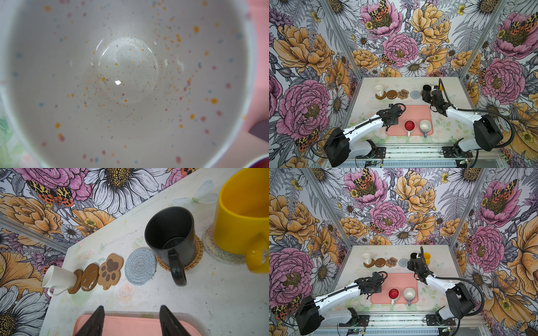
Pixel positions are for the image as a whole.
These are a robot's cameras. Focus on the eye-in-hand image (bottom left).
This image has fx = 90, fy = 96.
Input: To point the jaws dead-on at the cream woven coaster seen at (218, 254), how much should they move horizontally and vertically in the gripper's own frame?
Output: Right: 174 millimeters, up: 9 millimeters.
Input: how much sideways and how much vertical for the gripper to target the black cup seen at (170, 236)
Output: Right: 97 millimeters, up: 26 millimeters.
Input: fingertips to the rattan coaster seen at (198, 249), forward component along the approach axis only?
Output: Roughly 130 millimeters.
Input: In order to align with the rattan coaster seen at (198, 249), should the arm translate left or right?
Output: Right.
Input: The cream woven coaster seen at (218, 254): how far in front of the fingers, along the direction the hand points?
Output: Roughly 106 millimeters.
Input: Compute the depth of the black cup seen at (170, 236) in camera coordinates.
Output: Roughly 229 millimeters.
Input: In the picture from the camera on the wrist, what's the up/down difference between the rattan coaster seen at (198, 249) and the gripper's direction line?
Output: Up: 8 millimeters.
